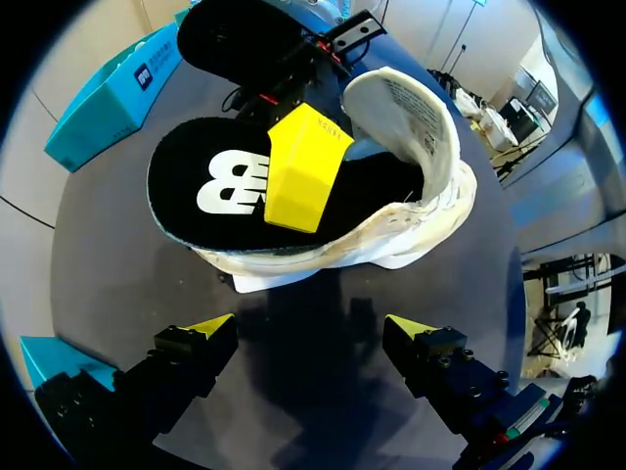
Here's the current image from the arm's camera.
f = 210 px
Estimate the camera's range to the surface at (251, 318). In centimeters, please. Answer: The camera is 18.3 centimeters from the surface at (251, 318).
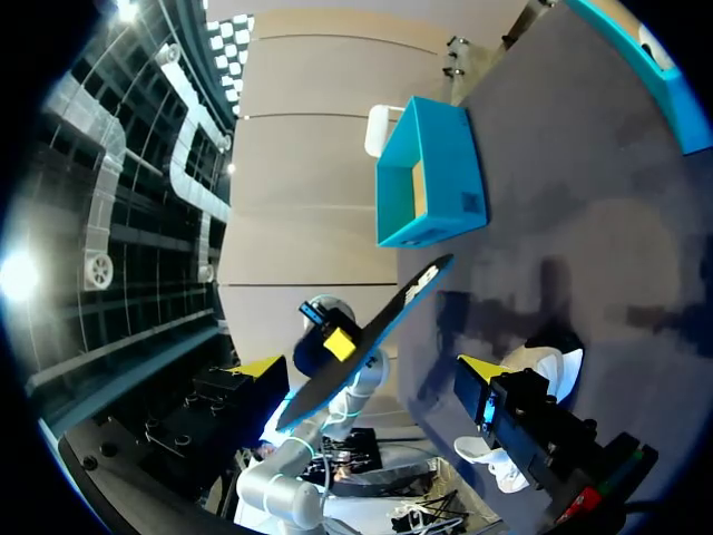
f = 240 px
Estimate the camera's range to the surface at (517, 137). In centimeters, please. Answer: The camera is 30.7 centimeters from the surface at (517, 137).
